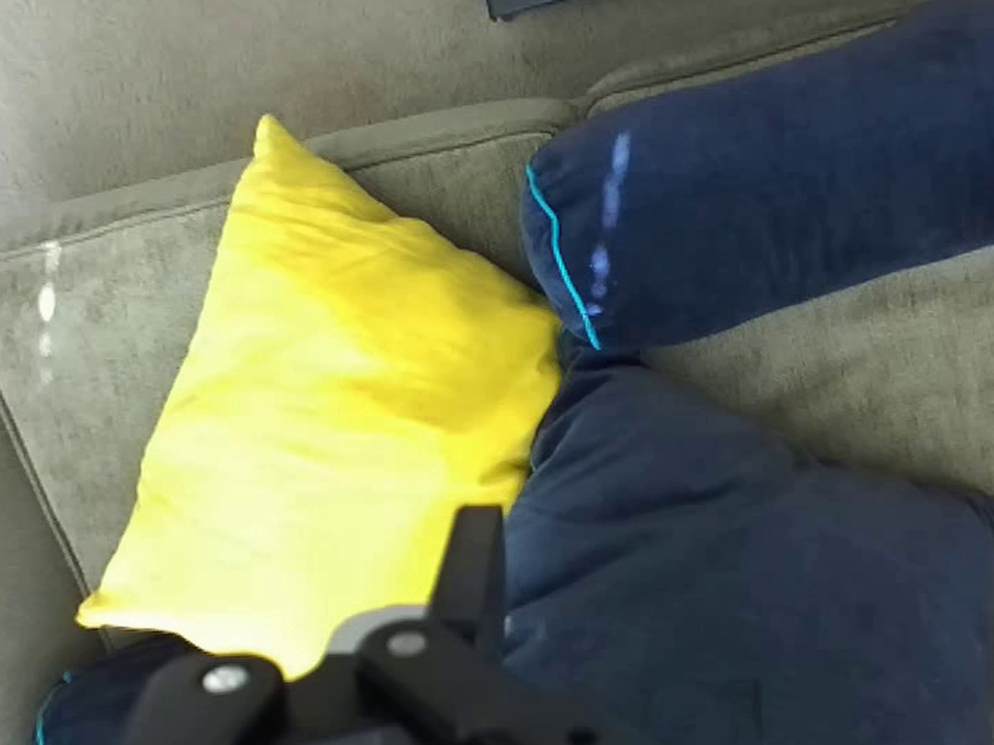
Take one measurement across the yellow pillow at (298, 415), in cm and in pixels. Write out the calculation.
Physical span ~ 28.7 cm
Edge pixels: (179, 372), (515, 495)
Span in pixels = sqrt((515 - 179)**2 + (495 - 372)**2) = 358 px
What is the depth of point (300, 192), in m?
0.774
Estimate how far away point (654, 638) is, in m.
0.654
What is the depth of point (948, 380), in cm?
84.4
